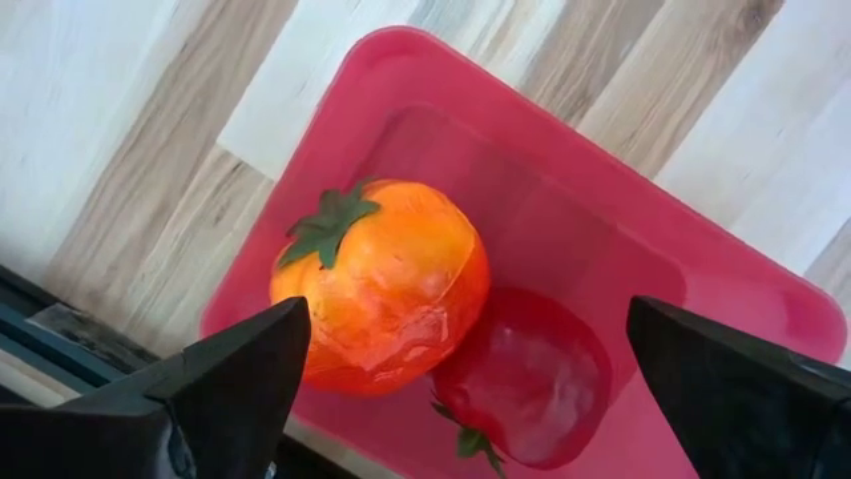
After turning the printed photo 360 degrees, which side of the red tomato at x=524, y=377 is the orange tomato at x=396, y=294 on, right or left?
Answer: left
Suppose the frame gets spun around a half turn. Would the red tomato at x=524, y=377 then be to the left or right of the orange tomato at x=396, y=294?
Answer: left
